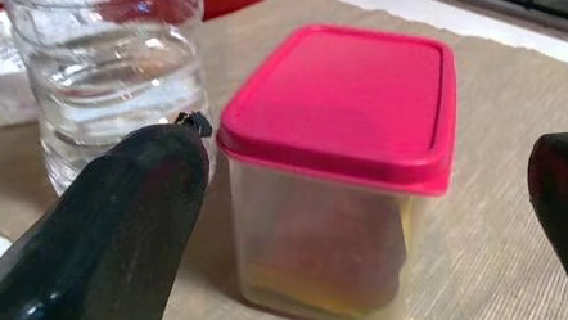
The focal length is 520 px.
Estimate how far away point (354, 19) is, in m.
0.42
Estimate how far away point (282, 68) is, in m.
0.17
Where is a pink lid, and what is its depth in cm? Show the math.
Location: (352, 106)
Endpoints: (242, 88), (454, 121)
Apparent size = sqrt((454 - 242)^2 + (121 - 88)^2) = 215 px
Actual size ≈ 6.1 cm
Depth = focal length * actual size / apparent size = 520 * 6.1 / 215 = 14.8 cm
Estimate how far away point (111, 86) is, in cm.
16.8
